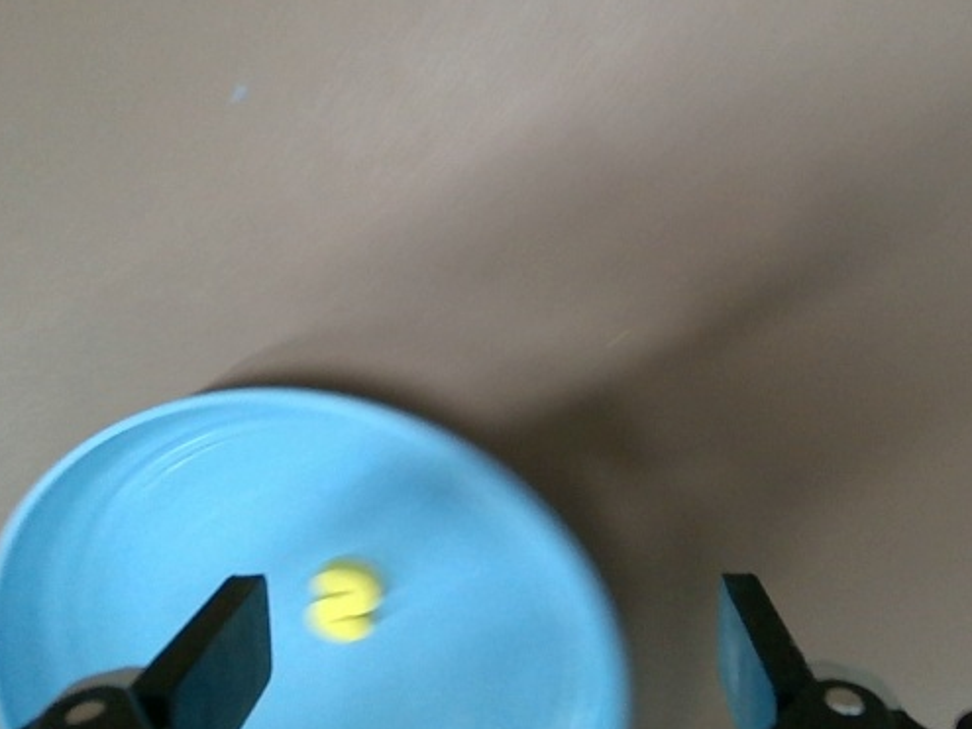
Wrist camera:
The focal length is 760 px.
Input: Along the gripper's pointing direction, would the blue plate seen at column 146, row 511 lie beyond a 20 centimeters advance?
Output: No
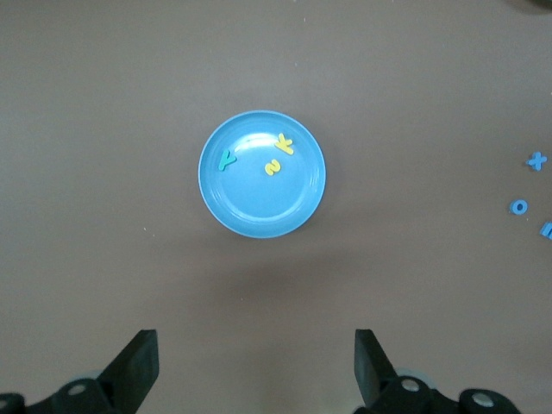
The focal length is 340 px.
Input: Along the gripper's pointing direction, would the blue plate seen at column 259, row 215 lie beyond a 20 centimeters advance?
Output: Yes
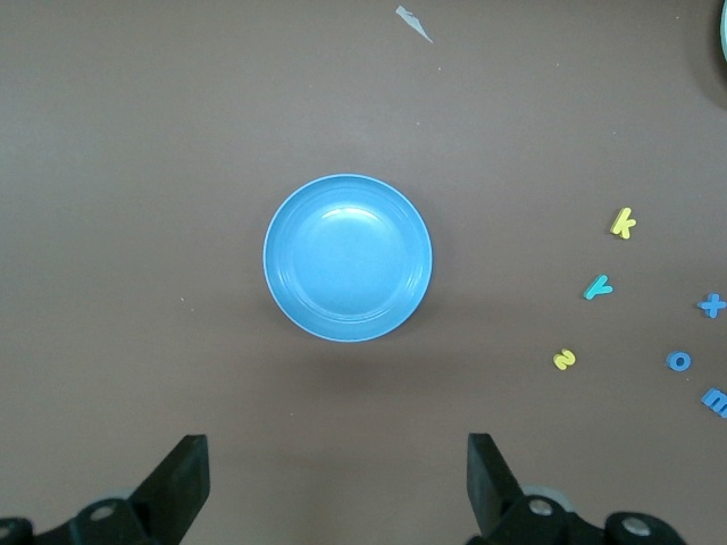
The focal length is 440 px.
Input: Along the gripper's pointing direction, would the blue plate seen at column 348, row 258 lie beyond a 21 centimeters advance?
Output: Yes
